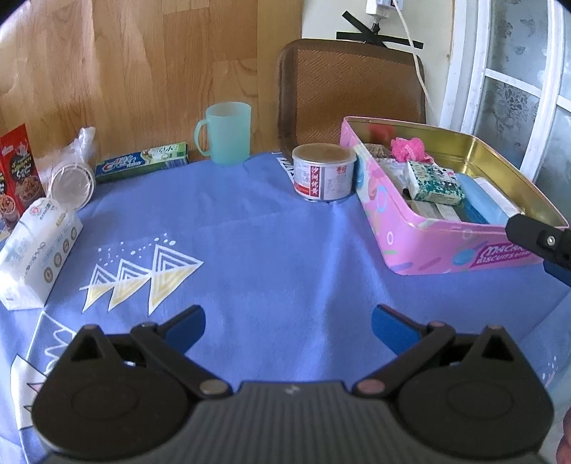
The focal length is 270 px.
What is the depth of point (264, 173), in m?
0.405
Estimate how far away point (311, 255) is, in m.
0.263
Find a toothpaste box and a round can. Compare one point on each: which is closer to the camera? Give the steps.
Toothpaste box: at (143, 162), depth ≈ 42.2 cm
Round can: at (324, 177), depth ≈ 31.7 cm
Comparison: 31.7 < 42.2
Closer to the camera: round can
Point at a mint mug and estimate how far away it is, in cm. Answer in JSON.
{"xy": [225, 132], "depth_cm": 40.7}
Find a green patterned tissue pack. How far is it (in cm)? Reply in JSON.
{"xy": [434, 183], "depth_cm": 28.3}
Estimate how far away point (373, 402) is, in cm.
5.2
